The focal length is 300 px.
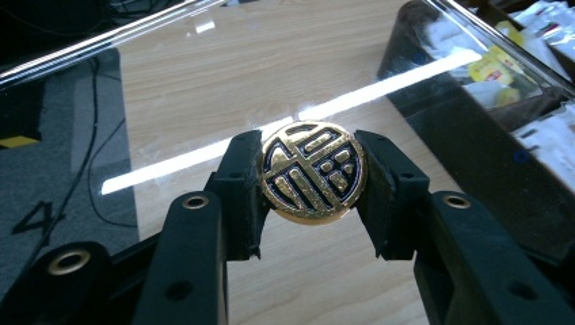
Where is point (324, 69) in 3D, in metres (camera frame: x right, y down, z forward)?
(0.038, -0.096, 0.303)

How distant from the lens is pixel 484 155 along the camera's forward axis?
201 millimetres

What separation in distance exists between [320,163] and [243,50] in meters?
0.252

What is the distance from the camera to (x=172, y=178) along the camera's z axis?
0.227 metres

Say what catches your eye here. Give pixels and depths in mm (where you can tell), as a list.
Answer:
- brown box [468, 142]: 211 mm
- clear lid [204, 61]

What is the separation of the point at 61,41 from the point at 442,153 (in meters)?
1.487

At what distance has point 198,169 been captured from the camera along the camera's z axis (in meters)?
0.231

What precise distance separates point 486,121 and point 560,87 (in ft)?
0.291

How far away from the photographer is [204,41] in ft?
1.062

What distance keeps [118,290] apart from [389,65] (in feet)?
0.890

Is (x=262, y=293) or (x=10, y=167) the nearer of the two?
(x=262, y=293)

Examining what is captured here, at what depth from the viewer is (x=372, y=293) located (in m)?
0.184

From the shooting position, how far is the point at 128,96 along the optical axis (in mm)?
274

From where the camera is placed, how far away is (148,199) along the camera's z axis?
21.6 cm

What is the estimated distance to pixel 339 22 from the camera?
1.157 ft

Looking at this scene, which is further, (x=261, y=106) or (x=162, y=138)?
(x=261, y=106)

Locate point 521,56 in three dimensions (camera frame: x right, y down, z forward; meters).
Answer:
(0.199, -0.091, 0.248)

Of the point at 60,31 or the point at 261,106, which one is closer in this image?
the point at 261,106
